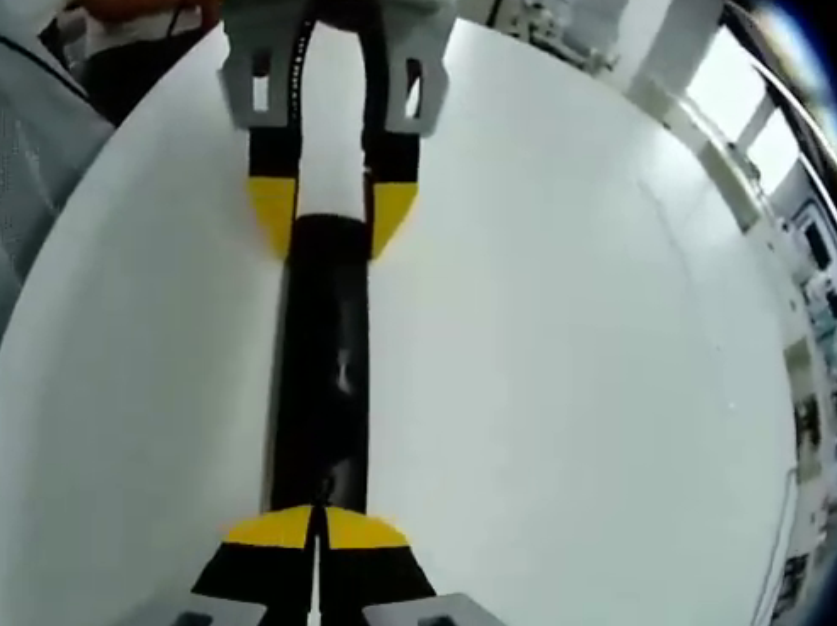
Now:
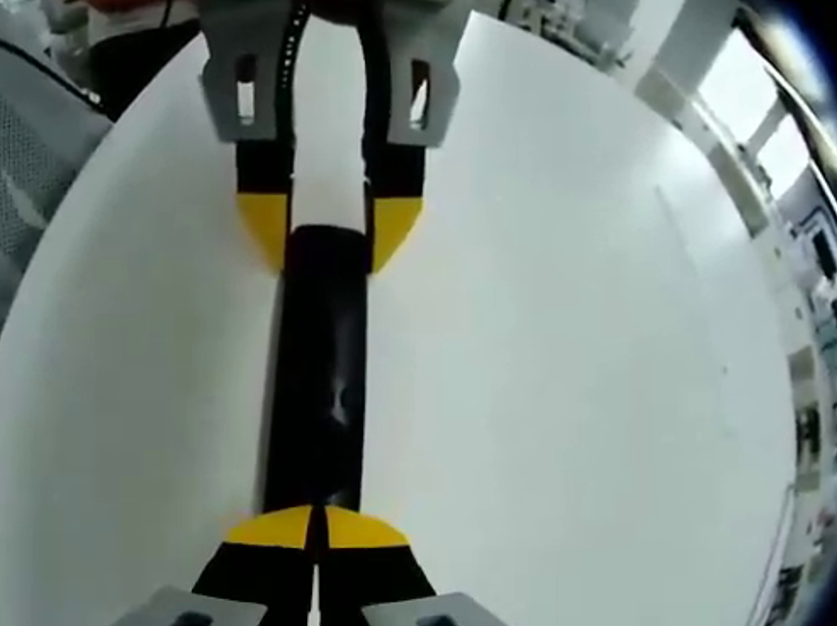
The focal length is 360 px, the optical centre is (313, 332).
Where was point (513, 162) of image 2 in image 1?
[504, 159]
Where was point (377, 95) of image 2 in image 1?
[376, 91]
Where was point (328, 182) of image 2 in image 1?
[329, 174]
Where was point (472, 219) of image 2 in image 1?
[467, 211]
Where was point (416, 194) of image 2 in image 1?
[412, 180]
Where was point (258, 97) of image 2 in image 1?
[272, 88]
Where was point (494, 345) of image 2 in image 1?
[492, 326]
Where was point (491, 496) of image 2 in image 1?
[496, 470]
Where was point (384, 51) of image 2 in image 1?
[383, 50]
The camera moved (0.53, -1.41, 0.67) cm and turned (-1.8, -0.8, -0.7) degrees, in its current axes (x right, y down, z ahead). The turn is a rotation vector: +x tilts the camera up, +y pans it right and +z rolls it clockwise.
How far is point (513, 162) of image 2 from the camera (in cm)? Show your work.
Match in image 1: (504, 159)
Lens distortion: too large to triangulate
Estimated depth ≈ 22.5 cm
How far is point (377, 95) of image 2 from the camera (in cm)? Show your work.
Match in image 1: (376, 91)
Lens distortion: too large to triangulate
Estimated depth ≈ 10.7 cm
